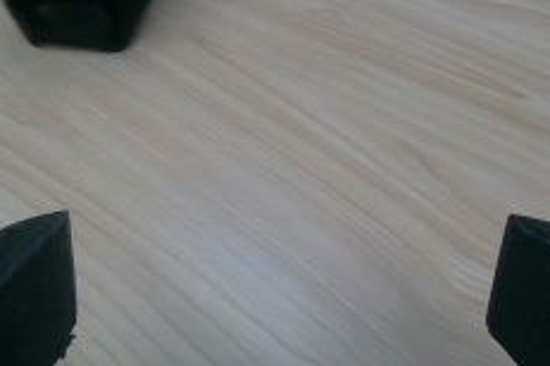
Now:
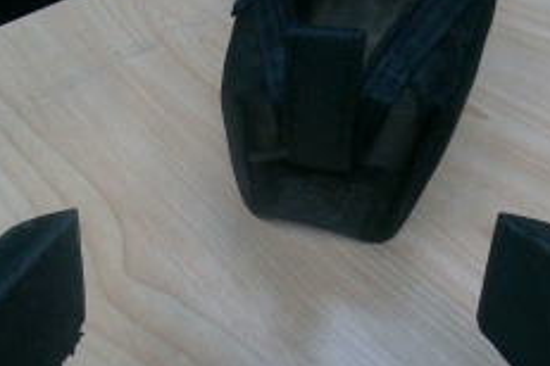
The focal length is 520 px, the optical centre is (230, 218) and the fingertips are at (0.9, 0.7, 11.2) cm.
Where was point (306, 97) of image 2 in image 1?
out of view
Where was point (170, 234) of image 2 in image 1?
out of view
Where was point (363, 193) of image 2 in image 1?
[94, 12]
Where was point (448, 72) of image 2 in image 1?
out of view
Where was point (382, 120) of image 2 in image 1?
out of view
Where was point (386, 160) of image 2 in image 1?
out of view
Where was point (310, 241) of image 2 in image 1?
[71, 57]
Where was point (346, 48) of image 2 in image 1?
out of view
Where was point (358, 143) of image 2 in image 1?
out of view
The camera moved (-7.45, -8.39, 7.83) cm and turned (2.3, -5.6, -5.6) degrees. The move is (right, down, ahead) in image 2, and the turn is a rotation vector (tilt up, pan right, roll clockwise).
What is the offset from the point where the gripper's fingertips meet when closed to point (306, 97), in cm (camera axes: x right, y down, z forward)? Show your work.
Match in image 1: out of view, so can't triangulate
Estimated depth ≈ 13.4 cm
Right of the camera = (x - centre x) × depth / focal length = (306 - 230) × 13.4 / 520 = 2.0 cm
Down from the camera = (y - centre y) × depth / focal length = (97 - 218) × 13.4 / 520 = -3.1 cm
From the fingertips = (right, down, depth) - fingertips = (2.0, -3.1, 13.4) - (0.9, 0.7, 11.2) = (1.1, -3.8, 2.2) cm
Between the fingers? no
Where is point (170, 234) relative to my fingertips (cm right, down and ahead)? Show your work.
Match in image 1: out of view, so can't triangulate
Estimated depth ≈ 19.2 cm
Right of the camera = (x - centre x) × depth / focal length = (170 - 230) × 19.2 / 520 = -2.2 cm
Down from the camera = (y - centre y) × depth / focal length = (234 - 218) × 19.2 / 520 = 0.6 cm
From the fingertips = (right, down, depth) - fingertips = (-2.2, 0.6, 19.2) - (0.9, 0.7, 11.2) = (-3.1, -0.1, 8.0) cm
Between the fingers? no
